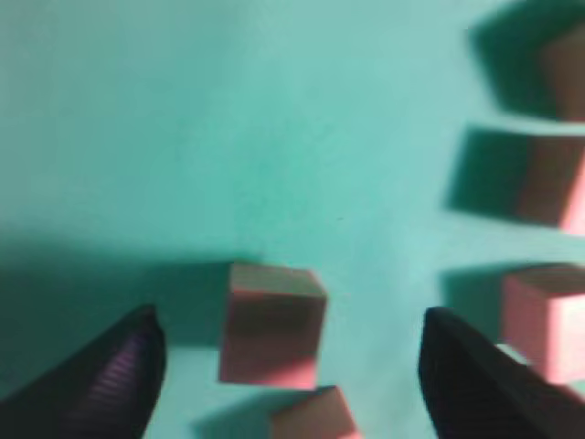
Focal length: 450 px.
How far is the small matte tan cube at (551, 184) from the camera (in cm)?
15.9
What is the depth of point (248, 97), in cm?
14.7
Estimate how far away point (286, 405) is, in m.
0.169
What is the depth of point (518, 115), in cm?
15.9
